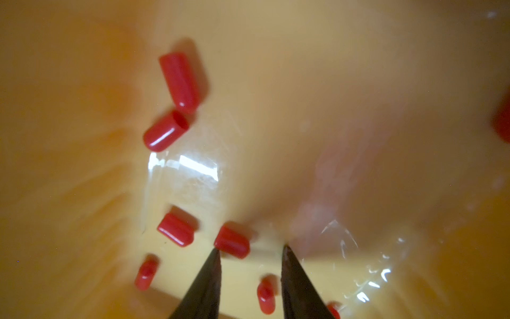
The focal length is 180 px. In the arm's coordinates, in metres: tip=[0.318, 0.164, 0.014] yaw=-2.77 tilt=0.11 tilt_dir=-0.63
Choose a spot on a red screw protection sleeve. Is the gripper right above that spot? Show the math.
Red screw protection sleeve: at (232, 243)
Spot straight below the gripper: (251, 252)
Offset right in the picture ~ -0.010 m
Offset up in the picture ~ 0.011 m
Picture right, in the arm's axes = (cos(yaw), sin(yaw)) = (cos(-2.77), sin(-2.77)) = (-0.932, -0.363)
Picture up, in the arm's axes = (-sin(yaw), cos(yaw)) = (0.363, -0.932)
Move = offset right * picture right + offset up * picture up = -0.010 * (-0.932, -0.363) + 0.011 * (0.363, -0.932) = (0.013, -0.007) m
Goal = tip + move = (0.318, 0.164) + (0.013, -0.007) = (0.331, 0.157) m
Length of the move = sqrt(0.013**2 + (-0.007)**2) = 0.015 m
Lined up (within 0.02 m)? 0.015 < 0.02, so yes
